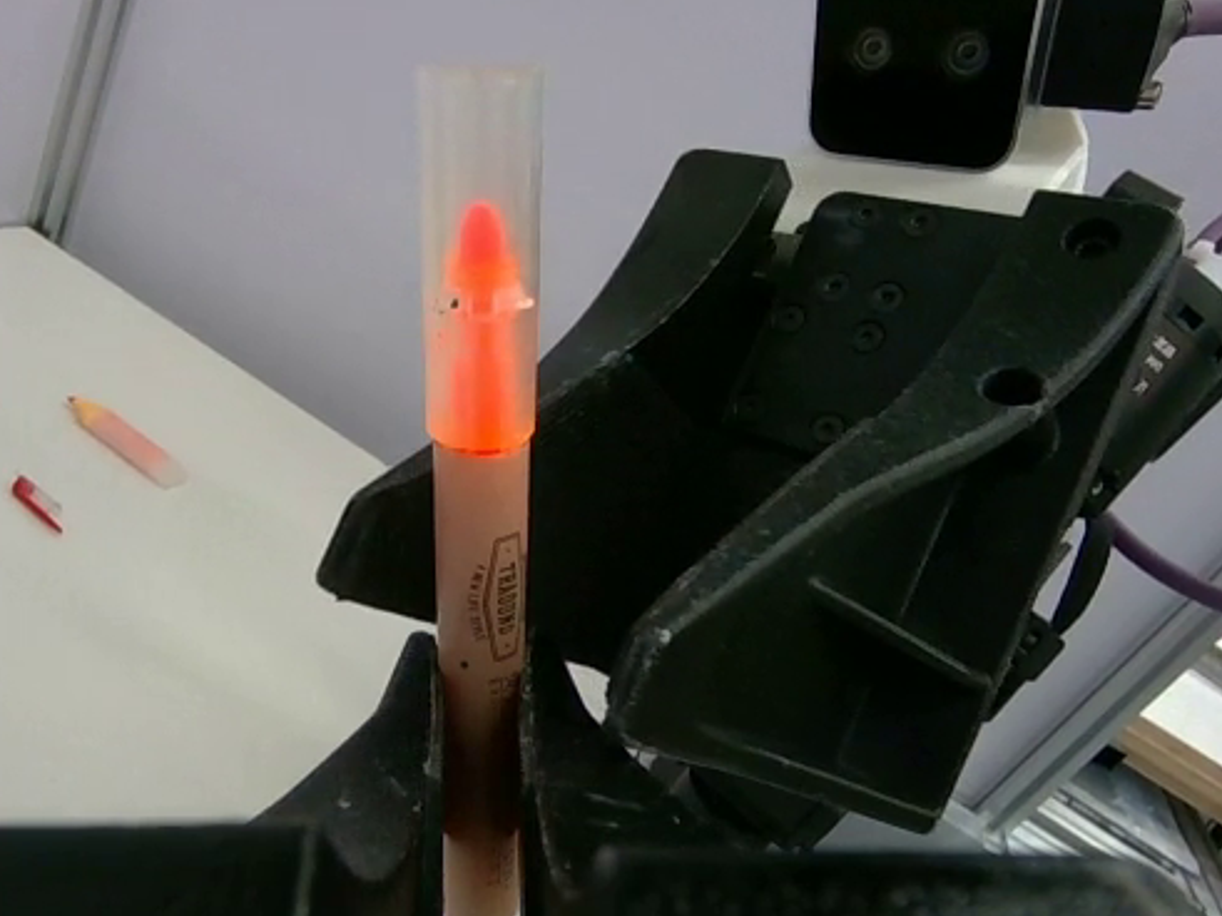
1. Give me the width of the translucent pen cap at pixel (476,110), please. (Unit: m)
Around 0.011 metres.
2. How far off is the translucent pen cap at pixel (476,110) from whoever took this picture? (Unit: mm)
Around 90 millimetres.
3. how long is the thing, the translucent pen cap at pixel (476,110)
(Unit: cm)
Around 3.7 centimetres.
